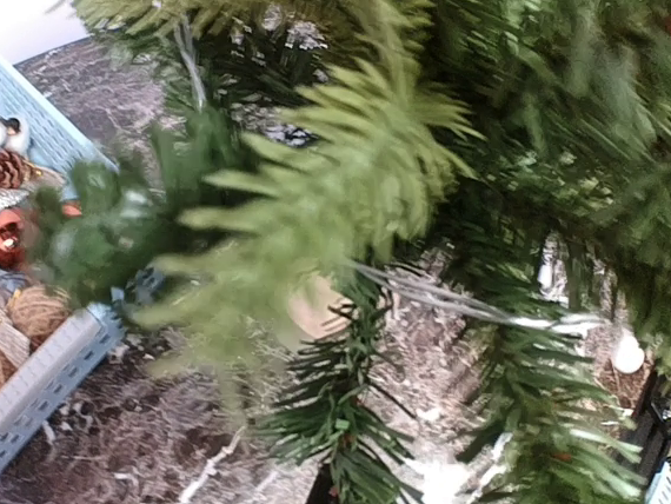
The camera sees the pine cone at (x=8, y=167) at a depth of 24.5 centimetres.
The camera sees the point at (x=20, y=351) at a depth of 15.1 centimetres.
The camera sees the point at (x=447, y=326) at a depth of 31.3 centimetres.
The camera sees the point at (x=181, y=444) at a depth of 22.1 centimetres.
The camera sees the point at (x=135, y=428) at a depth of 21.7 centimetres.
The camera sees the red ball at (x=6, y=236) at a depth of 21.0 centimetres.
In camera coordinates, the point at (x=263, y=499) has a depth of 21.6 centimetres.
Between the point at (x=59, y=395) and the point at (x=24, y=420), the one that comes first in depth is the point at (x=24, y=420).
